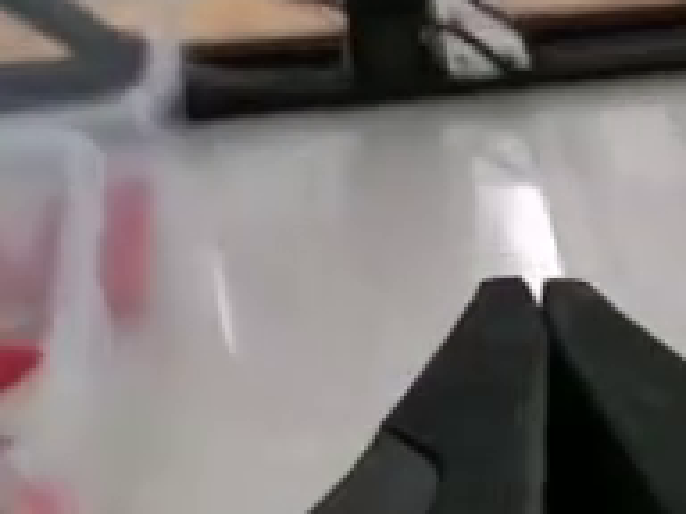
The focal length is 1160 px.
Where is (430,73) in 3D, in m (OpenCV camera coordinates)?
(0.058, -0.121, 0.746)

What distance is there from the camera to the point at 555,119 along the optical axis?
0.716 meters

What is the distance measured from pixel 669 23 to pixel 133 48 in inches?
14.53

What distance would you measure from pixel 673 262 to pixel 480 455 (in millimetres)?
557

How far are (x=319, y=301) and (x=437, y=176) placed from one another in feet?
0.394

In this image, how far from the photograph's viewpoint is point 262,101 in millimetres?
761

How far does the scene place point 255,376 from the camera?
58.0 cm

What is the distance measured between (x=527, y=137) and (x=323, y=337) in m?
0.199

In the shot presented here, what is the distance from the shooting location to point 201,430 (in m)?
0.559

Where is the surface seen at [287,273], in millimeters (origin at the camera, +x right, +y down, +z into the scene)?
(-29, 7, 638)

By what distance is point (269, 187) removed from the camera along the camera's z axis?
69.7 centimetres

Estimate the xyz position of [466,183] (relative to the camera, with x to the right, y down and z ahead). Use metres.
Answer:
(0.073, -0.044, 0.676)

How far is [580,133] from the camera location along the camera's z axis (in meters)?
0.700

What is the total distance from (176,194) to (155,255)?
2.22 inches

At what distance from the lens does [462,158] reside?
27.37 inches

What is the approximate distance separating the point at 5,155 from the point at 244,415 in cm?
17.1

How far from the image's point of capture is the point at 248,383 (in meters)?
0.579

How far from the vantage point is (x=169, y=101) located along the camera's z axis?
0.555 meters
